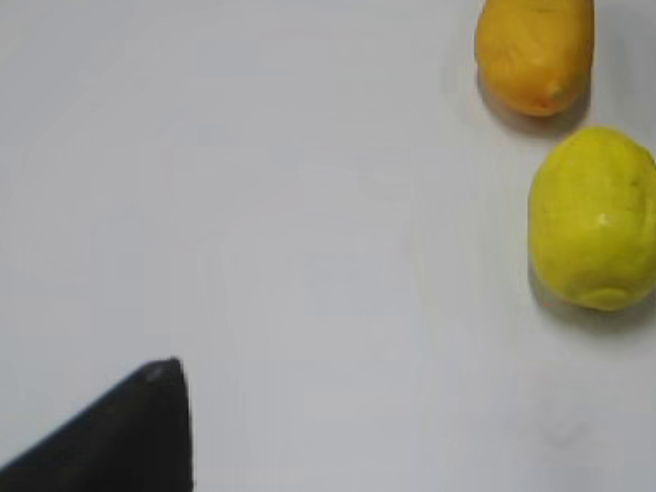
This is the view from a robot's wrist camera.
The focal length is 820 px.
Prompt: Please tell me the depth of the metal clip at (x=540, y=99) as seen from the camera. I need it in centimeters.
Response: There isn't a metal clip in this view.

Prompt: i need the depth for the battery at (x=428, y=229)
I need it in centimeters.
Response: I can't answer that: there isn't a battery in the photo.

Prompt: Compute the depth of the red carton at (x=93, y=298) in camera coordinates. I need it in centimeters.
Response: I can't spot any red carton.

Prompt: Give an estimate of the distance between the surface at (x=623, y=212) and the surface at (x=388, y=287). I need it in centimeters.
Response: 11.4cm

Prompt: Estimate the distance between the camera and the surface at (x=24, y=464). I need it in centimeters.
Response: 9.4cm

